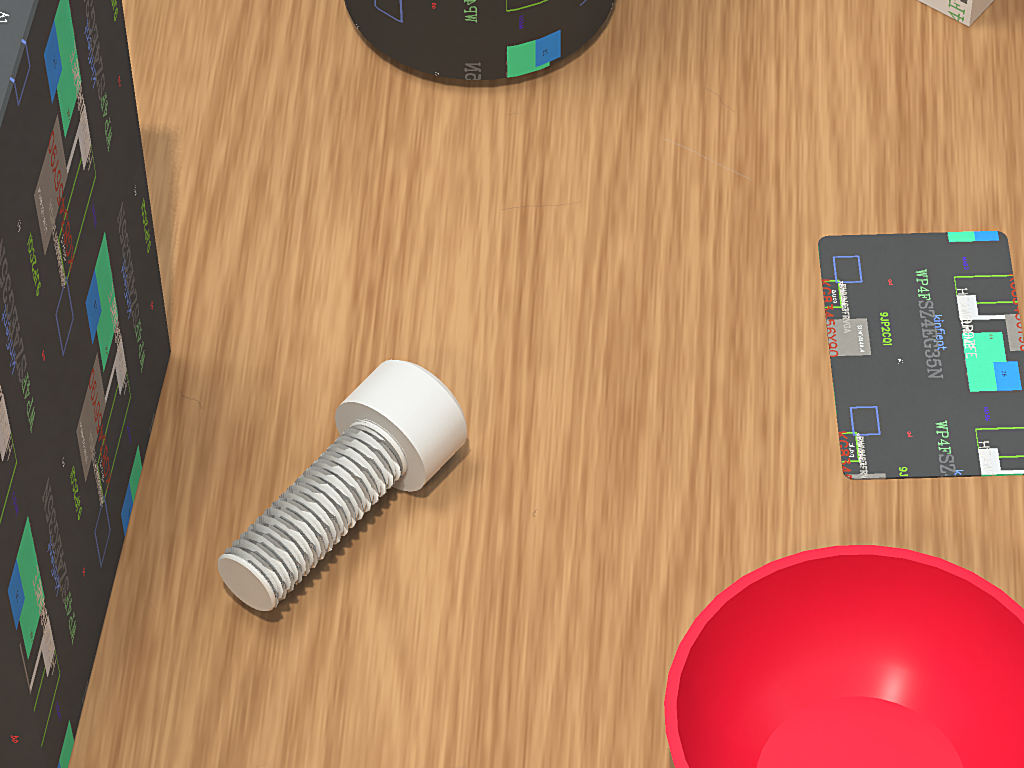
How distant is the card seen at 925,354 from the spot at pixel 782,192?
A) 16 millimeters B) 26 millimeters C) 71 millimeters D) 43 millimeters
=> C)
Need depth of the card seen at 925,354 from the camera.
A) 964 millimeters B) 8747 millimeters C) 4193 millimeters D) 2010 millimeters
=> A)
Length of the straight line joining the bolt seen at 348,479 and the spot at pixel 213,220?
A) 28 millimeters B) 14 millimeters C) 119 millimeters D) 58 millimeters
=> C)
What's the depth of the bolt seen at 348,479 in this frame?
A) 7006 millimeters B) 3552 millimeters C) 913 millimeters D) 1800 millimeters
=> C)
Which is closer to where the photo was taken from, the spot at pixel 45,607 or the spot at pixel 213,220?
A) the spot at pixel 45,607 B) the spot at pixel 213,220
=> A)
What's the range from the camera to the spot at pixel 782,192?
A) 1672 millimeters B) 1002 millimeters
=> B)
